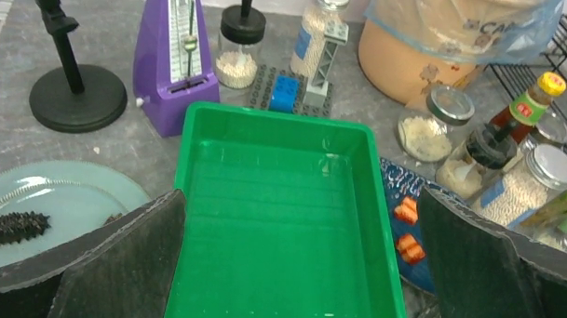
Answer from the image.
Do your fingertips sit left of the green tray at (x=285, y=298)?
Options: No | Yes
No
Horizontally, does moving the gripper right lead away from the purple metronome?
Options: No | Yes
Yes
Ignoring horizontal offset, is the green tray at (x=285, y=298) down or up from the purple metronome in the frame?
Options: down | up
down
